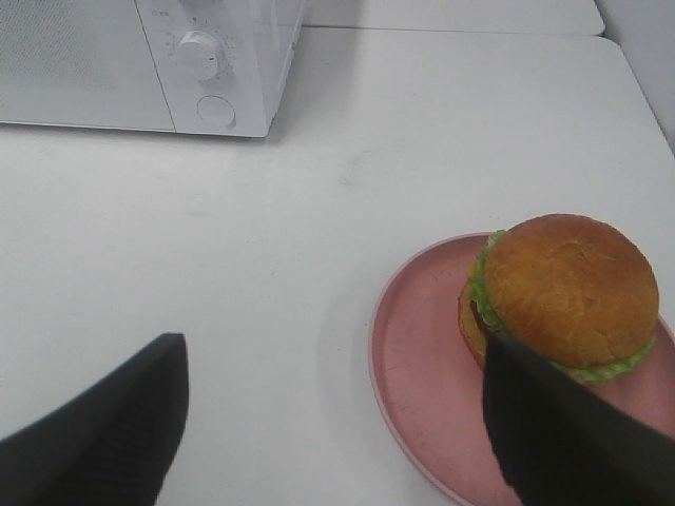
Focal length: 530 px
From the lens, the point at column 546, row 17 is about 69.6 cm away.
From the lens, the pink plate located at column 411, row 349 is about 38.0 cm away.
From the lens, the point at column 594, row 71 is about 61.6 cm away.
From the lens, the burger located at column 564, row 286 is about 30.7 cm away.
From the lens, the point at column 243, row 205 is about 48.2 cm away.
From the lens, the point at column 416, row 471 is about 32.7 cm away.
